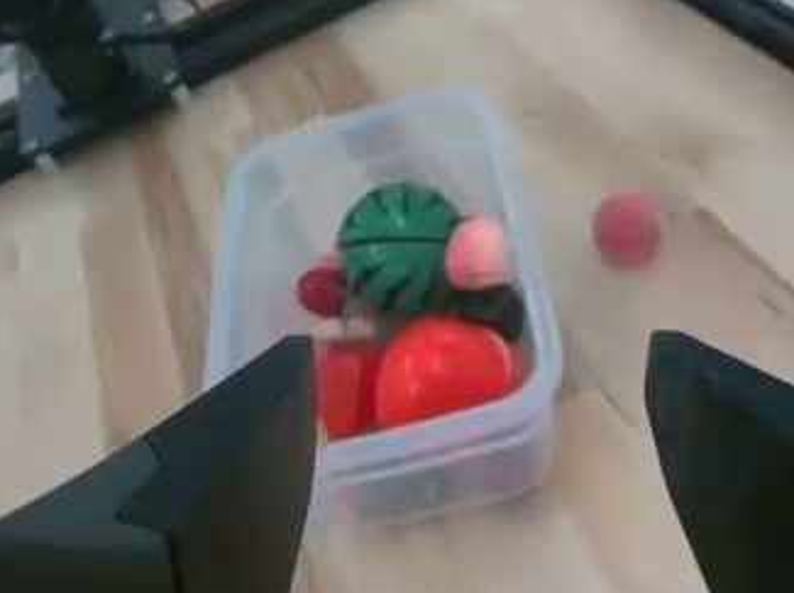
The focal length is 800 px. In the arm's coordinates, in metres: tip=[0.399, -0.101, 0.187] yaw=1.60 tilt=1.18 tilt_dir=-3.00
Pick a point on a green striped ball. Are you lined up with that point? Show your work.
Green striped ball: at (404, 242)
Where the gripper would land if lowered vertically: below the image
Error right in the image ≈ -0.050 m
Error up in the image ≈ 0.171 m
Image right, in the arm's axes = (cos(yaw), sin(yaw)) = (cos(1.60), sin(1.60)) = (-0.029, 1.000)
Image up, in the arm's axes = (-sin(yaw), cos(yaw)) = (-1.000, -0.029)
Move = error right · image right + error up · image up = -0.050 · (-0.029, 1.000) + 0.171 · (-1.000, -0.029) = (-0.170, -0.055) m
Target = tip + move = (0.399, -0.101) + (-0.170, -0.055) = (0.229, -0.156) m
Distance to move = √((-0.170)² + (-0.055)²) = 0.179 m
Lined up (within 0.02 m)? 0.179 ≥ 0.02, so no
